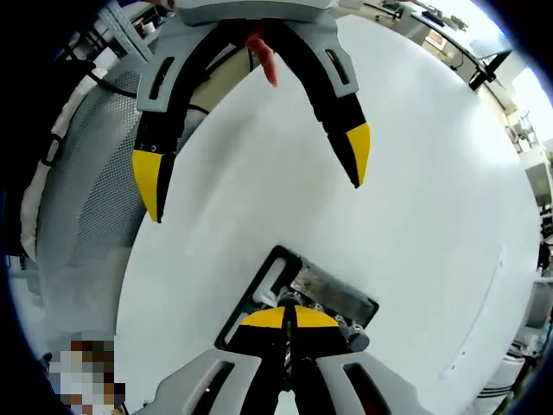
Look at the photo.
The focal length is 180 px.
what depth is the vise at <333, 293> at
=> 0.139m
Can you tell how far point <252, 294> is from the camera?
=> 0.179m
the depth at point <416, 128>?
=> 0.193m
